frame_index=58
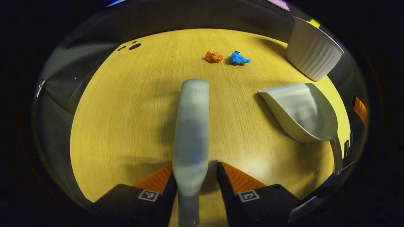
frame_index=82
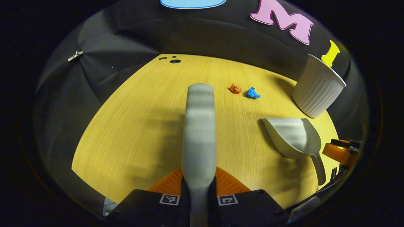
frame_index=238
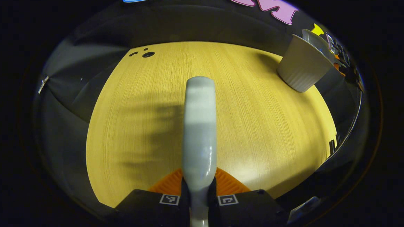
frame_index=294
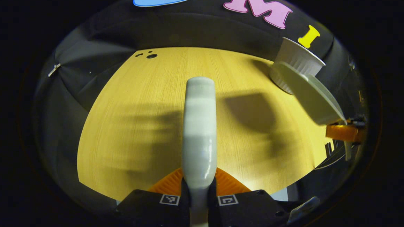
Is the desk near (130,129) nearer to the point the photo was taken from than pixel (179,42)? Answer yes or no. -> Yes
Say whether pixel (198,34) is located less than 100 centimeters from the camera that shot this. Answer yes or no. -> Yes
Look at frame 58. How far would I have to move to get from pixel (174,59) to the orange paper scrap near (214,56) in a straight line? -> 9.2 centimeters
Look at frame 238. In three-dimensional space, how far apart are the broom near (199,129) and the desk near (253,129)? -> 18.6 centimeters
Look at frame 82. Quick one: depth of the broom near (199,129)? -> 11.5 centimeters
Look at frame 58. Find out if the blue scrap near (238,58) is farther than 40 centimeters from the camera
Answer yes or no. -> No
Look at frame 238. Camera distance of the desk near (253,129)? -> 24.7 centimeters
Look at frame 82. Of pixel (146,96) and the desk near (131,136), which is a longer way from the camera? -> Pixel (146,96)
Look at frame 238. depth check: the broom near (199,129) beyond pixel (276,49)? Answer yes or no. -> No
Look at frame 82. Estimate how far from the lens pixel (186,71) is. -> 41.3 centimeters
